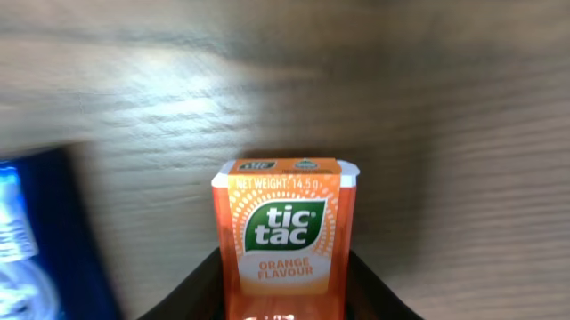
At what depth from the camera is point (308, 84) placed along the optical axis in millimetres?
98

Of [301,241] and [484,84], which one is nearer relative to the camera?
[301,241]

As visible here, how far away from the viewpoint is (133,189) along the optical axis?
10.3 centimetres

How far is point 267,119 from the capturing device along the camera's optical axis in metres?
0.10

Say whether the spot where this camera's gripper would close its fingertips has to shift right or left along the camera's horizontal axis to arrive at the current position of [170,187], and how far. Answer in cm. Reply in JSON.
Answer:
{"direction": "left", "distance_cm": 3.9}

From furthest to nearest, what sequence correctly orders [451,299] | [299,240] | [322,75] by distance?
1. [451,299]
2. [322,75]
3. [299,240]

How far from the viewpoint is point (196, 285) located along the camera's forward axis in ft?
0.24

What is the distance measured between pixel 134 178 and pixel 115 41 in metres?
0.05

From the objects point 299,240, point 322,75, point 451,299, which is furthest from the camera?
point 451,299

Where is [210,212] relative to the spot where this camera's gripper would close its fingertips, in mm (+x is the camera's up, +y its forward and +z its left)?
(16, 11, 26)

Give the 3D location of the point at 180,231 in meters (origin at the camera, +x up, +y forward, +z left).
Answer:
(-0.027, 0.108, 0.037)

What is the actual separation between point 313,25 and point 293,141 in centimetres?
3.8

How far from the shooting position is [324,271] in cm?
7.8

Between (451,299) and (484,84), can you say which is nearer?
(484,84)

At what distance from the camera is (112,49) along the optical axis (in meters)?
0.09

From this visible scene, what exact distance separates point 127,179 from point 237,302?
0.06 m

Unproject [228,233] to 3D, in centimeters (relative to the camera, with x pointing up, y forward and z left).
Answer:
(-1.9, 7.5, 1.3)

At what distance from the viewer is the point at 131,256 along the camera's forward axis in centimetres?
11.0

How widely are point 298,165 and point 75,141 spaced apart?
0.08 meters

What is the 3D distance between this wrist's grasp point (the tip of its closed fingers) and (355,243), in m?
0.03

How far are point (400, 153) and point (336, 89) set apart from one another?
0.03 m

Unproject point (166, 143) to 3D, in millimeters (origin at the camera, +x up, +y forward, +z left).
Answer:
(6, 100, 39)

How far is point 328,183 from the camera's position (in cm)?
7.2

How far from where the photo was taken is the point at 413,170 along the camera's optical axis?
107 mm

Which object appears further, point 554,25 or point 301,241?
point 554,25

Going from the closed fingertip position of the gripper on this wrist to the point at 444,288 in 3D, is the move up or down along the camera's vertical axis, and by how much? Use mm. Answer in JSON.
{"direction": "down", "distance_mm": 18}

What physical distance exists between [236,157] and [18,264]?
7.6 centimetres
